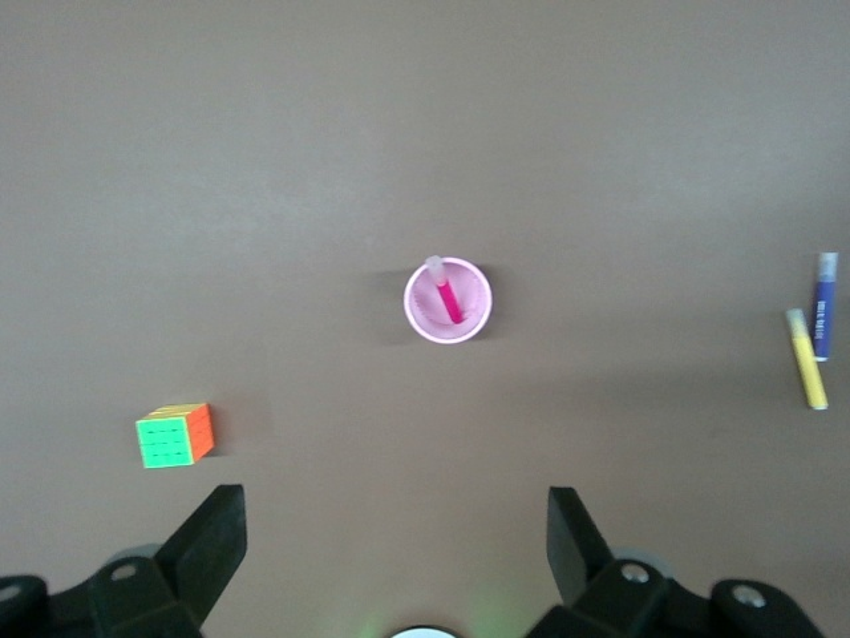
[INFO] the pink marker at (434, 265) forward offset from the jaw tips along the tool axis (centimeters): 37.6
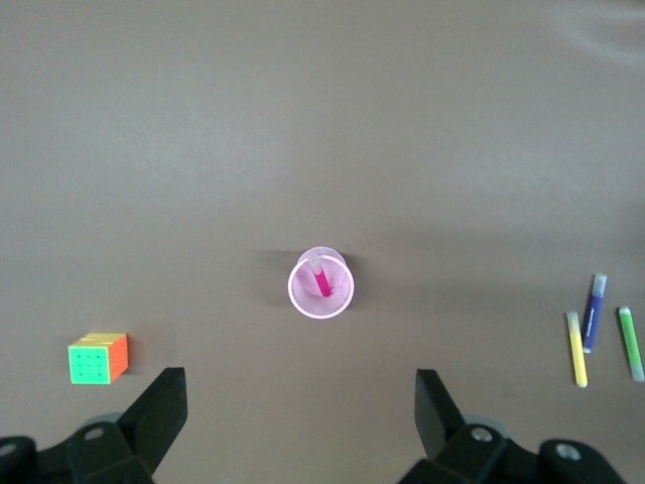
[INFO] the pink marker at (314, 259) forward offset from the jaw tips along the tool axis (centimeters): 36.7
